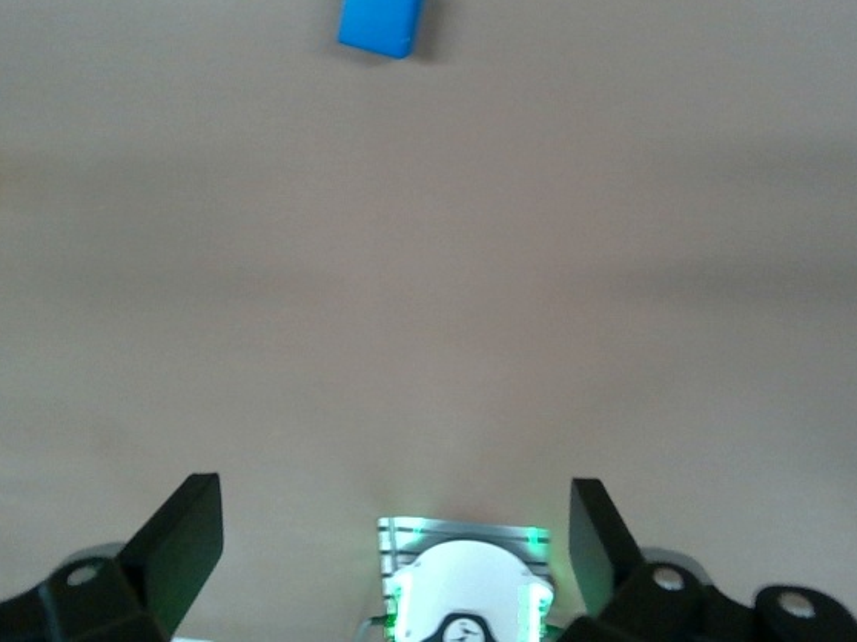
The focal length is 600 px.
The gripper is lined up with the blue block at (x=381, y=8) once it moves 29 millimeters left and 217 millimeters up.
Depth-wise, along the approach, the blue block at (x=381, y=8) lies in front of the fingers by 281 millimeters.
